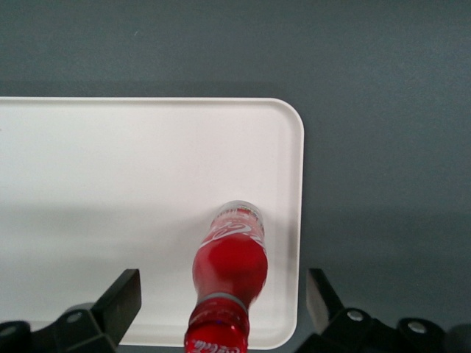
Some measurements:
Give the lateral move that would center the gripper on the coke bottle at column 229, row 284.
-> Right by 4 mm
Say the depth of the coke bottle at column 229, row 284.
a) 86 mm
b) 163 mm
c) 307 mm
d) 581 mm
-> b) 163 mm
